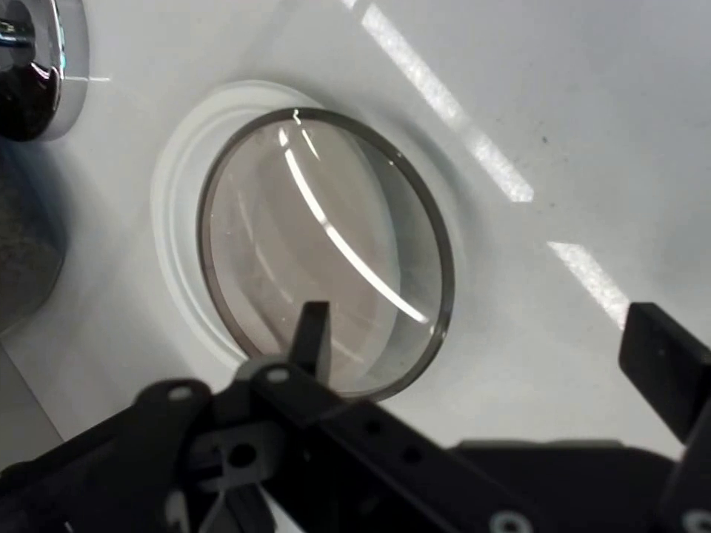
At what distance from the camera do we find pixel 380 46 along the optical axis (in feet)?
0.717

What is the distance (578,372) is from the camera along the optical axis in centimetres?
20.8

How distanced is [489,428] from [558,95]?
0.457ft

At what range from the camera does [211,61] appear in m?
0.269

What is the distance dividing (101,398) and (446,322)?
0.979ft

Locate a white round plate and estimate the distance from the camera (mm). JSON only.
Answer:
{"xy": [169, 192], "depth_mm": 302}

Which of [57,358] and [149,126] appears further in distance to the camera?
[57,358]

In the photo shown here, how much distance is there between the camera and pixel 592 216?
0.626ft

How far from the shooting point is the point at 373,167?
9.16 inches

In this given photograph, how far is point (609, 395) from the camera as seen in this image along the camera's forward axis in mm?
203

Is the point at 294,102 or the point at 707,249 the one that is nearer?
the point at 707,249

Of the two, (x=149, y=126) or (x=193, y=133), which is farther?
(x=149, y=126)

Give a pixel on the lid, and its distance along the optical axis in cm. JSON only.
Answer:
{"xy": [361, 215], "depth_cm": 23.9}

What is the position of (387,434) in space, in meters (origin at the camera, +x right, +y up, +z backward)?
(0.005, -0.028, -0.090)

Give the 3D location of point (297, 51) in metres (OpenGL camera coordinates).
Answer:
(-0.025, 0.095, -0.240)

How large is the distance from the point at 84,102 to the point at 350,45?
0.191 m

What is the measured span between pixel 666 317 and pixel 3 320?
0.412 m

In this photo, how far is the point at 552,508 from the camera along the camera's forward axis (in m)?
0.081

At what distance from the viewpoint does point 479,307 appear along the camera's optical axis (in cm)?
22.2
